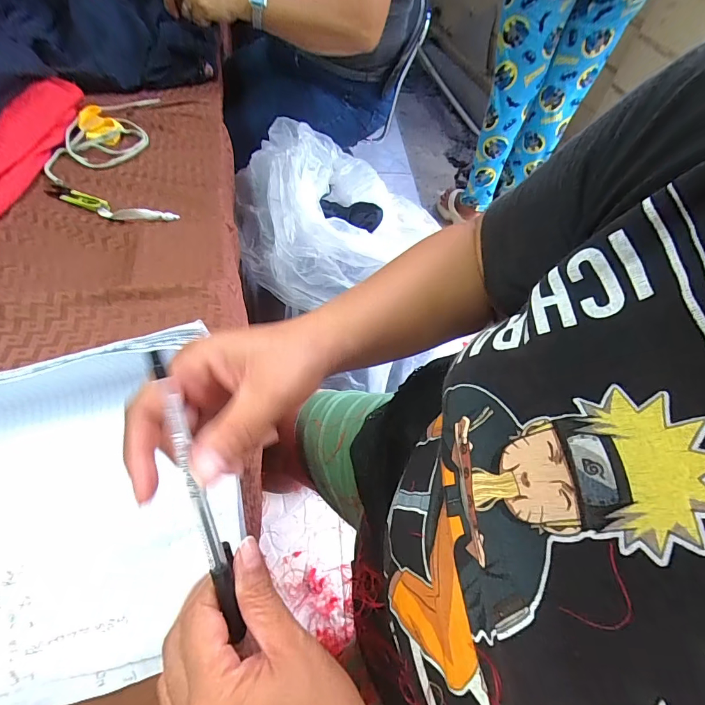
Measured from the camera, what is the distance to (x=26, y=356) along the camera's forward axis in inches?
14.21

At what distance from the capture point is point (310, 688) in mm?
168

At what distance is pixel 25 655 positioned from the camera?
224 mm

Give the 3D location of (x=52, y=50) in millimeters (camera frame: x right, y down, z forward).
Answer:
(-499, -502, 655)

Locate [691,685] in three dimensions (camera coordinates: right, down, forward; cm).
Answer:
(9.8, 9.6, 11.4)

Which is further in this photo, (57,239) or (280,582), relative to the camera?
(280,582)

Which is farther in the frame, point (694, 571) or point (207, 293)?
point (207, 293)

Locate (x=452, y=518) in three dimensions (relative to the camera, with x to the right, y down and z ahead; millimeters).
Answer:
(54, 91, 214)

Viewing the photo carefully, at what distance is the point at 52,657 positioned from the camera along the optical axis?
0.227 meters

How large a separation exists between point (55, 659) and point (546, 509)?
11.11 inches

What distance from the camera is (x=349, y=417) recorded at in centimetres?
52.7

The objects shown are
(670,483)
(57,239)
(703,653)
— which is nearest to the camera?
(703,653)

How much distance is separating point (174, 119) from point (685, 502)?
796 millimetres

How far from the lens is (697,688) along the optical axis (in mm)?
113

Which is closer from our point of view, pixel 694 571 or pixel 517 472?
pixel 694 571

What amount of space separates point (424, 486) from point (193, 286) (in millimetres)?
304

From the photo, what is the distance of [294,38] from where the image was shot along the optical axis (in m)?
0.749

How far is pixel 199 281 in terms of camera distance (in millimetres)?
415

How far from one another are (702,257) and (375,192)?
0.777 m

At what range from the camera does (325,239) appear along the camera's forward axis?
0.578m

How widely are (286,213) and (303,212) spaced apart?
5.6 centimetres

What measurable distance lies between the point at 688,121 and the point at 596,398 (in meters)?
0.114

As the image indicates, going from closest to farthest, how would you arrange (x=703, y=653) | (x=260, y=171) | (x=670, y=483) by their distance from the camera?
1. (x=703, y=653)
2. (x=670, y=483)
3. (x=260, y=171)
